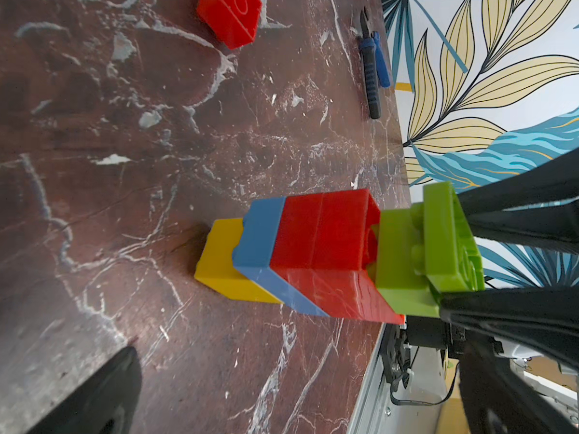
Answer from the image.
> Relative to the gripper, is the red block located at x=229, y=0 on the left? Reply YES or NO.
YES
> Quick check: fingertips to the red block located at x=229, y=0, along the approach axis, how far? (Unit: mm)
152 millimetres more.
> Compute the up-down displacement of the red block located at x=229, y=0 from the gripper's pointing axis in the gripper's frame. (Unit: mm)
Target offset 87 millimetres up.
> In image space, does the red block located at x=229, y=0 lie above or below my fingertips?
In the camera image, the red block located at x=229, y=0 is above the fingertips.
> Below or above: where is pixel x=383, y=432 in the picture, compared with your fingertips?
In the picture, pixel x=383, y=432 is below the fingertips.
